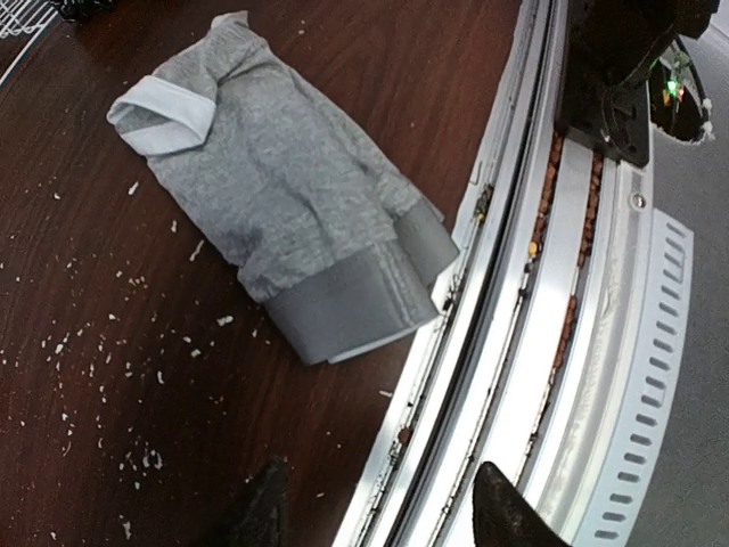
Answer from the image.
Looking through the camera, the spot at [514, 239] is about 19.4cm away.
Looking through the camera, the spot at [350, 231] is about 13.1cm away.
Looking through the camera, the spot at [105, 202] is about 19.1cm away.
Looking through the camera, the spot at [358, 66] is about 21.6cm away.
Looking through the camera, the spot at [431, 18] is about 23.0cm away.
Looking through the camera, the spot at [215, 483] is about 15.9cm away.
